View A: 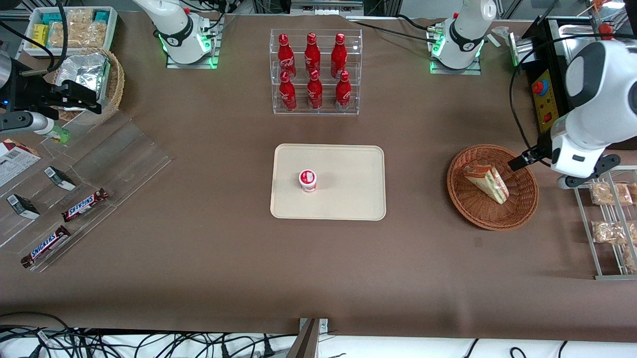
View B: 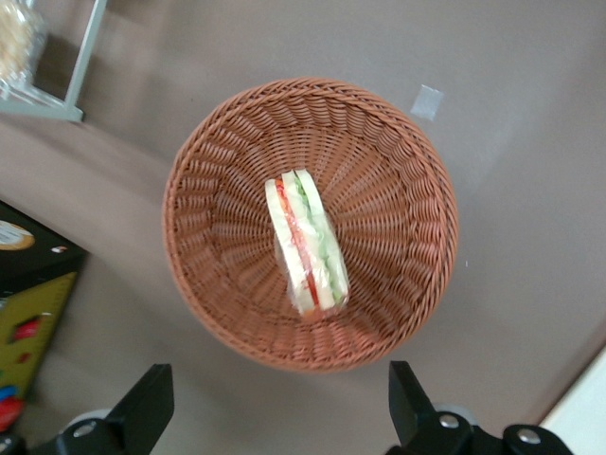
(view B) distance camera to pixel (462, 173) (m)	0.386
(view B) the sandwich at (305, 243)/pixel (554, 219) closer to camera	sandwich at (305, 243)
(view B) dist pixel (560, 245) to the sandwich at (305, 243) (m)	0.278
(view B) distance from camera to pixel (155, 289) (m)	0.453
